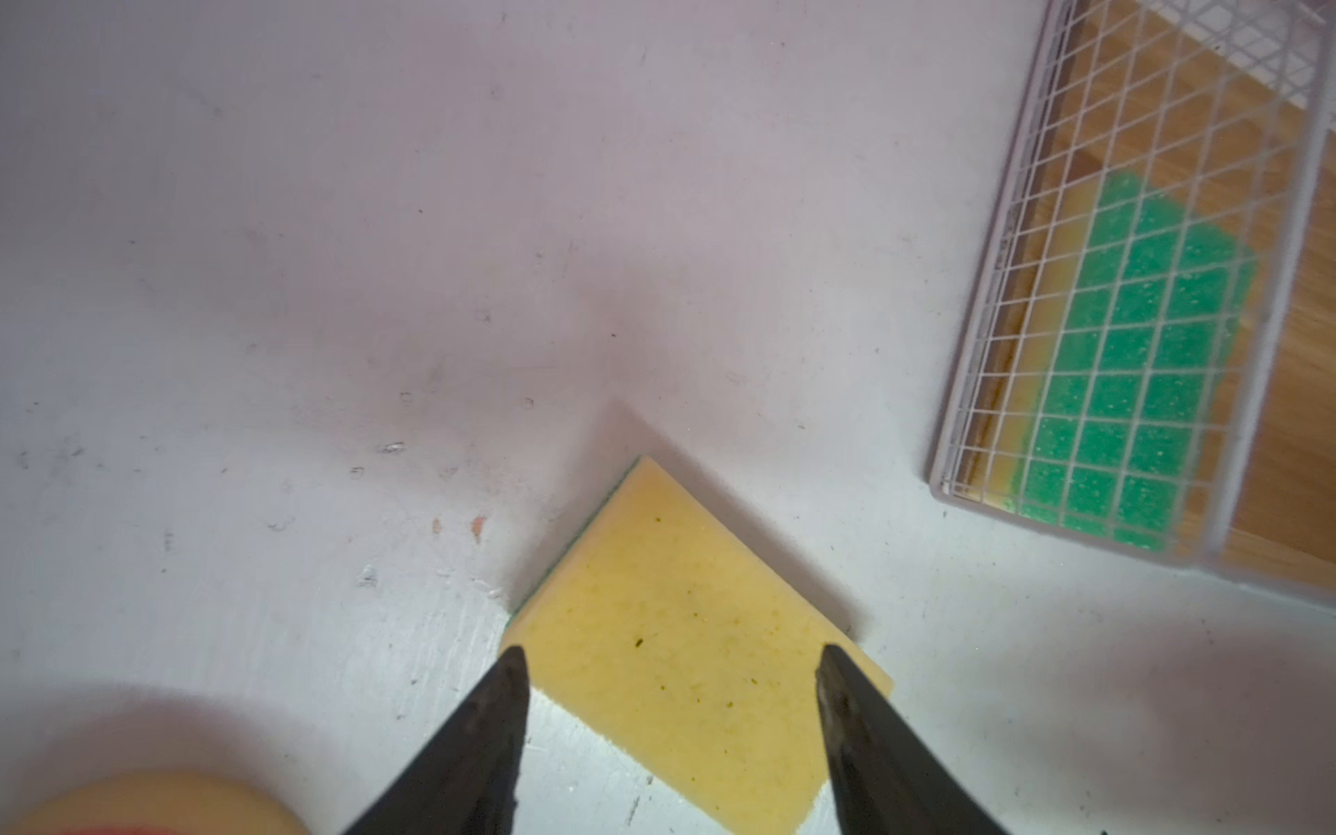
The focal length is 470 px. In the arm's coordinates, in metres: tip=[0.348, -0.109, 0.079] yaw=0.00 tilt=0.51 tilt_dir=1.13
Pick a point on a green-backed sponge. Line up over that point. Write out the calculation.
Green-backed sponge: at (672, 651)
Where the gripper would land: (636, 588)
Offset right in the image ≈ 0.011 m
Offset up in the image ≈ -0.019 m
Image right, in the arm's axes = (cos(yaw), sin(yaw)) = (cos(0.00), sin(0.00)) = (1.000, 0.000)
Image up, in the arm's axes = (-sin(yaw), cos(yaw)) = (0.000, 1.000)
Move = offset right * image right + offset up * image up = 0.011 * (1.000, 0.000) + (-0.019) * (0.000, 1.000) = (0.011, -0.019) m
New position = tip + move = (0.348, -0.109) + (0.011, -0.019) = (0.359, -0.128) m
Length of the move = sqrt(0.011^2 + (-0.019)^2) = 0.022 m
Lined up already (within 0.02 m)? 0.022 >= 0.02, so no
